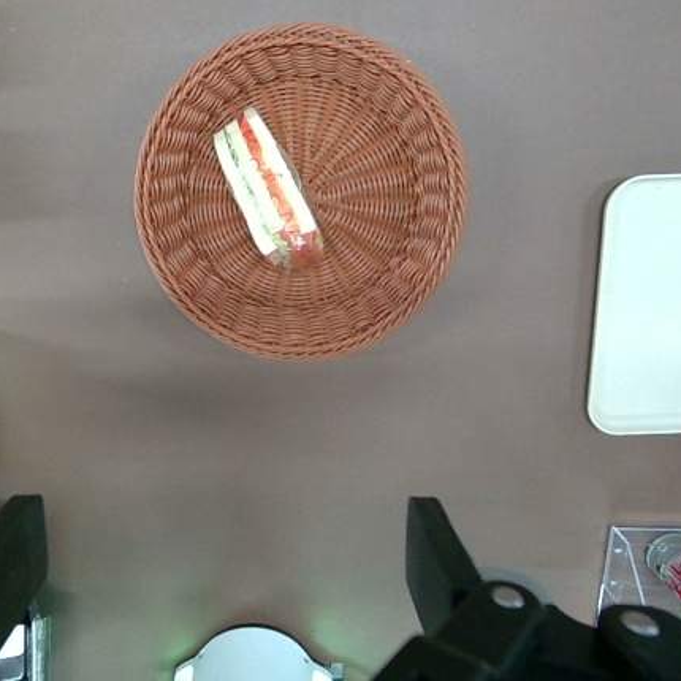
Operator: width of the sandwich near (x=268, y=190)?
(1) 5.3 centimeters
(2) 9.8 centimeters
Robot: (1)
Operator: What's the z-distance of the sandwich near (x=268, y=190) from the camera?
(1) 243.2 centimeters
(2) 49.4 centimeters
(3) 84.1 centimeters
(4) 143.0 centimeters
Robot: (2)
